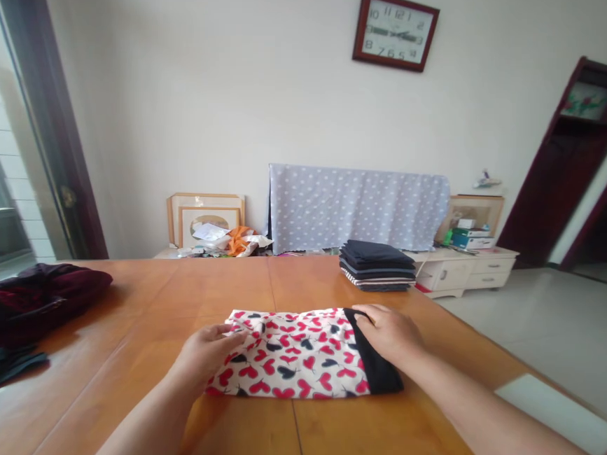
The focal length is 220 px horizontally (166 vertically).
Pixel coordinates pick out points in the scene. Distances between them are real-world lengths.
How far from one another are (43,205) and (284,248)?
1.305m

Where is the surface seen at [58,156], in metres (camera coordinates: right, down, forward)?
(-1.180, -0.455, 1.057)

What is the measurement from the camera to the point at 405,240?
1775 mm

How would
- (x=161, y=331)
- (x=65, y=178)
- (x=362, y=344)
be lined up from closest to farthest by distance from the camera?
(x=362, y=344) < (x=161, y=331) < (x=65, y=178)

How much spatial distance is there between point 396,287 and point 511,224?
267.2 cm

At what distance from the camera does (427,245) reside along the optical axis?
1803mm

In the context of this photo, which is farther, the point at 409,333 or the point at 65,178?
the point at 65,178

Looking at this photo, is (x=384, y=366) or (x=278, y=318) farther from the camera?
(x=278, y=318)

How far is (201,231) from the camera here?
153.4 centimetres

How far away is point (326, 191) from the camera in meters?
1.431

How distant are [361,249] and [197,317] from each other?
49.3cm

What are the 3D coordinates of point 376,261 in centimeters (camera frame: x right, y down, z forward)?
(20.8, 13.0, 64.2)

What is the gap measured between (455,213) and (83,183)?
2.750 meters

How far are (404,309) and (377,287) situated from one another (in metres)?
0.103

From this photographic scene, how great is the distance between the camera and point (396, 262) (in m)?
0.653

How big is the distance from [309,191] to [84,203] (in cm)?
124.3

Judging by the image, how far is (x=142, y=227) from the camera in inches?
68.04

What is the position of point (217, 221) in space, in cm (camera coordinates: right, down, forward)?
(-60.4, -5.5, 155.9)

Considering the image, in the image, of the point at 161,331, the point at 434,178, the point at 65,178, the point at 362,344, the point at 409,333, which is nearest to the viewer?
the point at 409,333

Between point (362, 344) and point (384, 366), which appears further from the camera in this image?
point (362, 344)

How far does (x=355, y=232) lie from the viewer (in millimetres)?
1607

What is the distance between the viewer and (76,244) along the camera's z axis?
4.065 feet

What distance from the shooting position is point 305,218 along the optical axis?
1.476 meters
